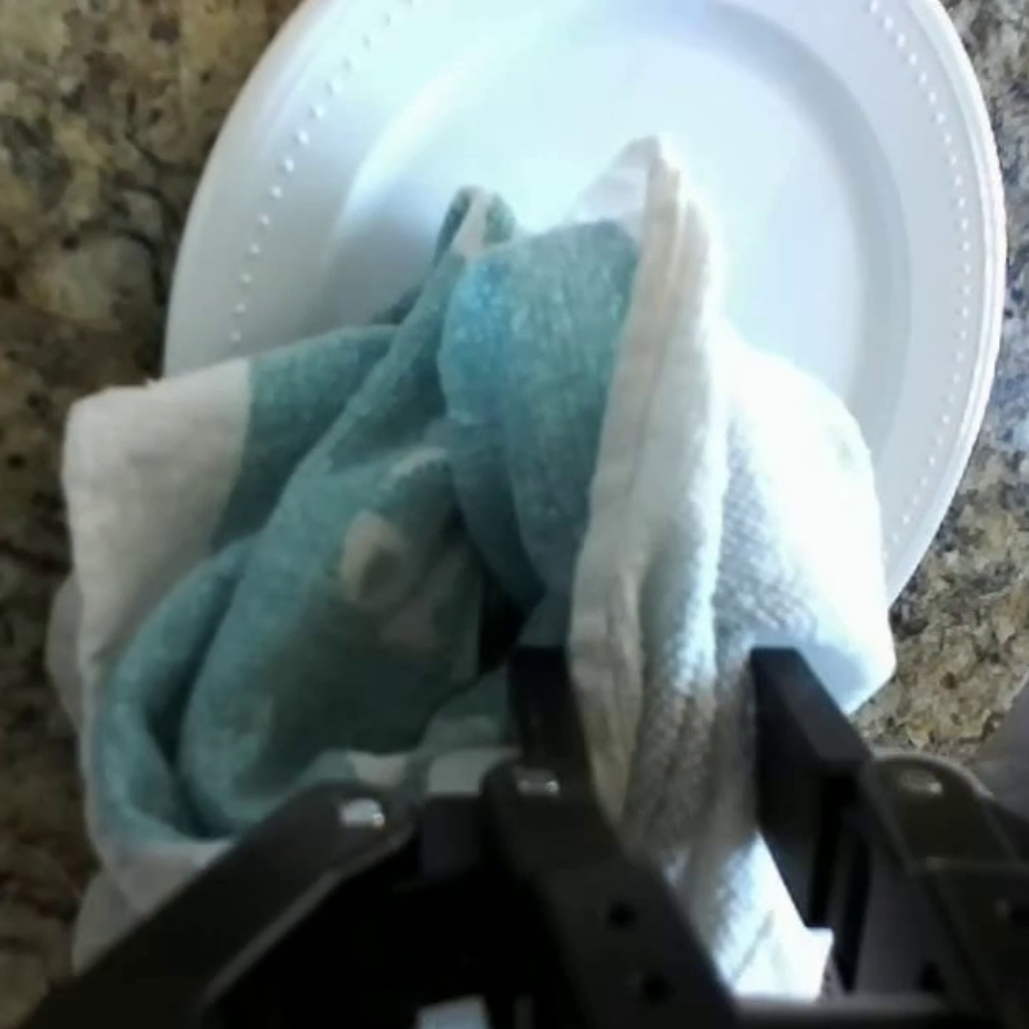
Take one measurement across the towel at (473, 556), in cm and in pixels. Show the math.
Actual span ~ 11.8 cm
Edge pixels: (72, 537), (880, 576)
Span in the image = sqrt((880 - 72)**2 + (576 - 537)**2) = 809 px
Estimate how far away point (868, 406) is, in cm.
27.1
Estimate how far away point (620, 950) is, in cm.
9.3
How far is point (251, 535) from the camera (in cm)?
18.2
